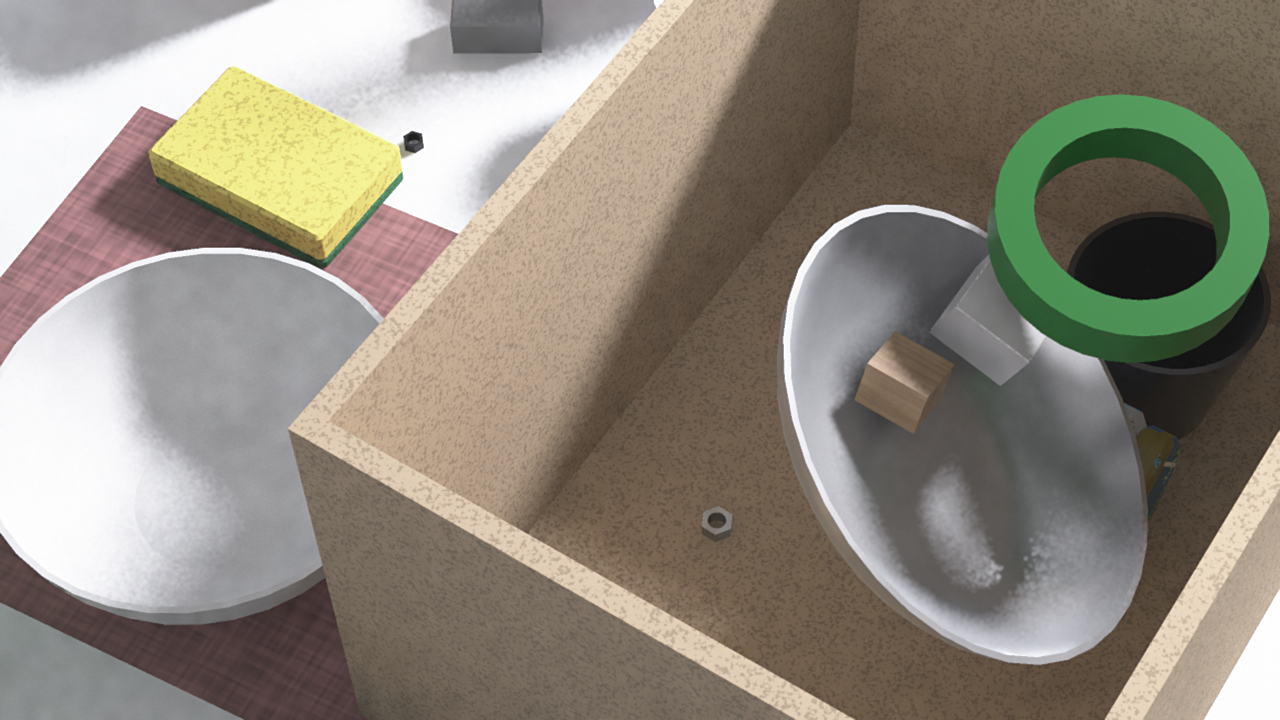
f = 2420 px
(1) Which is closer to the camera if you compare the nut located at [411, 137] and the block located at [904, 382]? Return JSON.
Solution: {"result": "block"}
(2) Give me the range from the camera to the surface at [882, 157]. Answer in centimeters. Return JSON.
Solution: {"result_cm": 119.0}
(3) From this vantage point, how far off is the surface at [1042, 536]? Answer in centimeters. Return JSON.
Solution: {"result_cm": 98.3}
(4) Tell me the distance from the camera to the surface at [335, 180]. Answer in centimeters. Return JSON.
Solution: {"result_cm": 116.1}
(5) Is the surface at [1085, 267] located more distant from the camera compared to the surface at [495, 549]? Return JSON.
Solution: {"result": true}
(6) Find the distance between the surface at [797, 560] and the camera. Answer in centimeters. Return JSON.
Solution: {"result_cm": 106.1}
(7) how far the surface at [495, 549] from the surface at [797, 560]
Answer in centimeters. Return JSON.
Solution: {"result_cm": 27.1}
